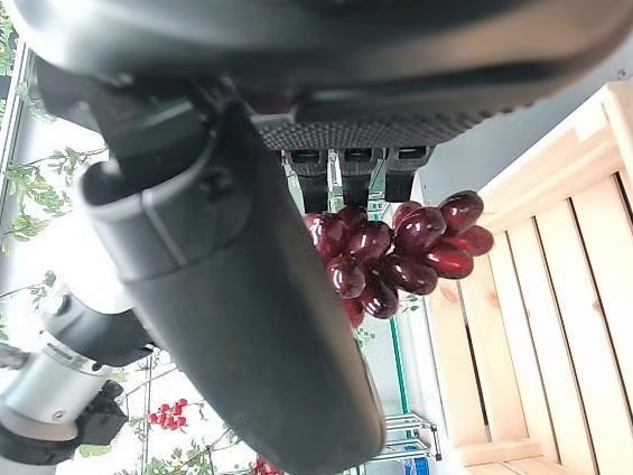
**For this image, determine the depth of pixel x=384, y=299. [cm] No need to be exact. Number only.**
15

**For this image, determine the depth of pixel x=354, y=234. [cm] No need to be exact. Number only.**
16

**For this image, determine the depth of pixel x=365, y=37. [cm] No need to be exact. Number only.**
5

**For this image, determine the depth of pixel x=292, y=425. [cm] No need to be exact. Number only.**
8

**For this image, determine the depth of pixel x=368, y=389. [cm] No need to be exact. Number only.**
9

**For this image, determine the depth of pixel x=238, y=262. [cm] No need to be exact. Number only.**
6

